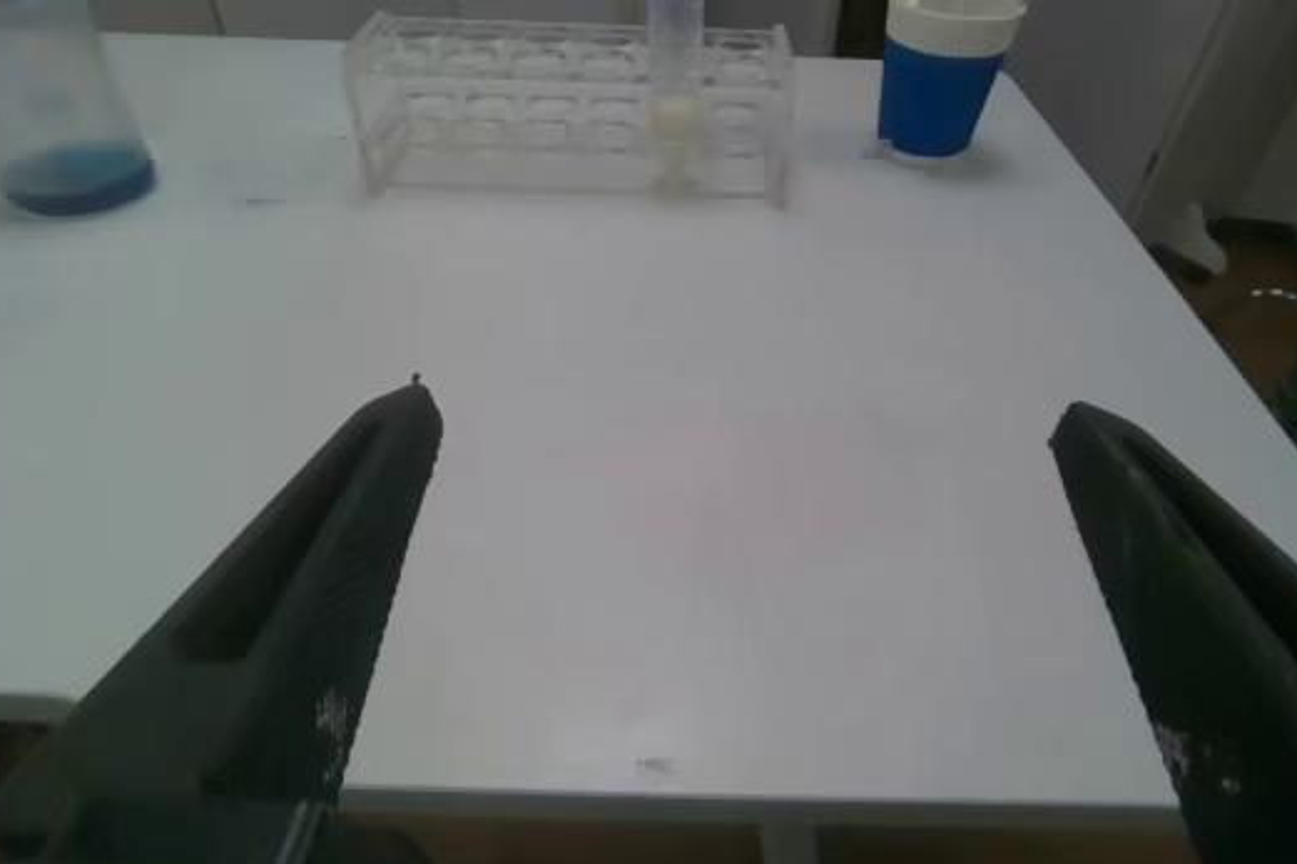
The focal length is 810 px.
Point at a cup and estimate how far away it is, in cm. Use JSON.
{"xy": [947, 46], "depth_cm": 44.9}
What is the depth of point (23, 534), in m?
0.282
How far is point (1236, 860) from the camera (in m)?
0.081
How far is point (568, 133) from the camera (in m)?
0.470
